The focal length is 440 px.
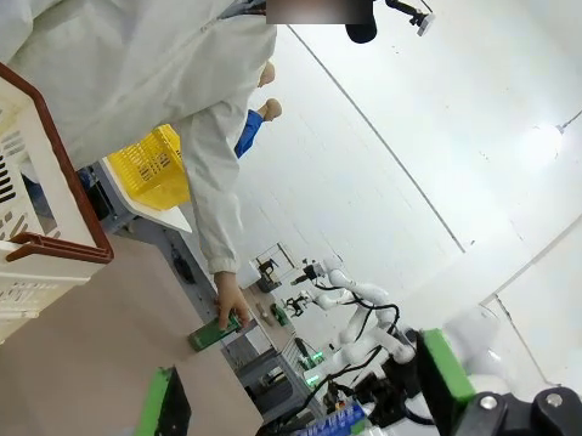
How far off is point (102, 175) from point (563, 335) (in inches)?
178.45

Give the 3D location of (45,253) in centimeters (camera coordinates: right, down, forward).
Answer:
(-20.0, 2.9, 32.1)

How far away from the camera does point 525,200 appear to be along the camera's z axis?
406.6 centimetres

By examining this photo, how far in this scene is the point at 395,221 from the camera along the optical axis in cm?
437.9

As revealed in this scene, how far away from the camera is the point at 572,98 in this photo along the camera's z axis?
3882 mm

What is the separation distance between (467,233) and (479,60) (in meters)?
1.816

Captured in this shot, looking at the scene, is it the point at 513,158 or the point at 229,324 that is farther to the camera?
the point at 513,158

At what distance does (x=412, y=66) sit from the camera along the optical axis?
429.6 centimetres

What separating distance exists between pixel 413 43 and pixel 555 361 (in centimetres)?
367.6

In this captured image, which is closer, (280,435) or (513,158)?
(280,435)

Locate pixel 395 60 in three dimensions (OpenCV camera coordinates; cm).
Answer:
(110.0, -164.9, 433.4)

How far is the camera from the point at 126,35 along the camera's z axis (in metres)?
0.652

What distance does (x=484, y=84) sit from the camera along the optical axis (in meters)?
4.127

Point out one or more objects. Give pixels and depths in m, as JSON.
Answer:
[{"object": "green can", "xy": [216, 332], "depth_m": 1.036}]

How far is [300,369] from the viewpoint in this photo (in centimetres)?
273.8

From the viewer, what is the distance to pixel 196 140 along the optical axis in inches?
36.59

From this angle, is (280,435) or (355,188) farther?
(355,188)

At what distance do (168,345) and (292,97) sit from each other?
4.002 m
